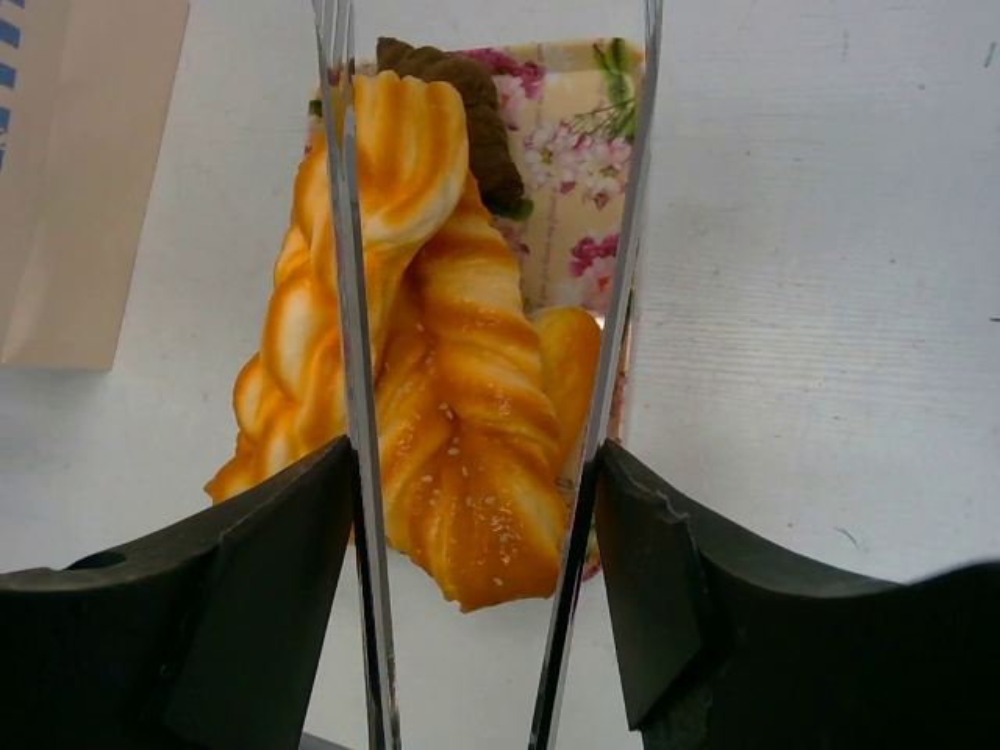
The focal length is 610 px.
Toward which side of the picture must the bag at 88,66 be pushed to come into line with the gripper?
Answer:
right
To avoid the tray at 567,92, does the gripper go right or left?
Answer:
left
